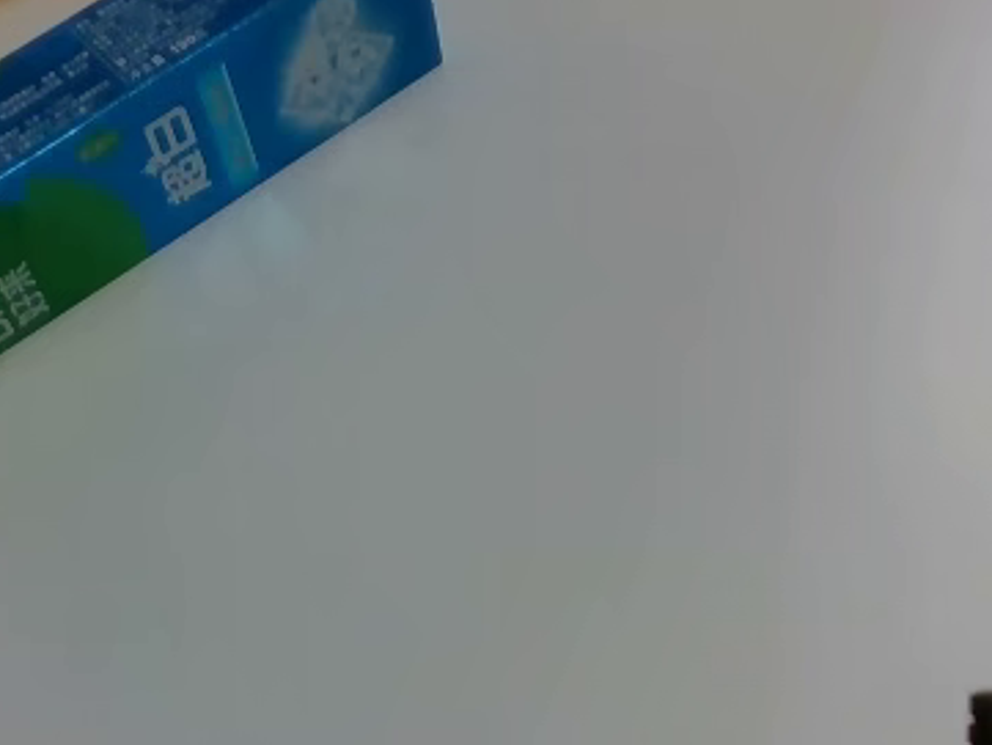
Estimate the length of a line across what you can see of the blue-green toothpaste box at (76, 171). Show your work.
Actual size ≈ 7.1 cm
Endpoints: (6, 56), (133, 265)
Size in pixels = √((133 − 6)² + (265 − 56)²) = 245 px
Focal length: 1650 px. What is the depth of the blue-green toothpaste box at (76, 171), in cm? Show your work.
Distance = focal length × actual size ÷ size in pixels = 1650 × 7.1 ÷ 245 = 47.8 cm
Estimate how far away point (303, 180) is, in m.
0.540
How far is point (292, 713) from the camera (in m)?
0.419
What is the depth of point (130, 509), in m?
0.464
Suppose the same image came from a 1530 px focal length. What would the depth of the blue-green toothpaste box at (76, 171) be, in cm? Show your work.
Distance = focal length × actual size ÷ size in pixels = 1530 × 7.1 ÷ 245 = 44.3 cm
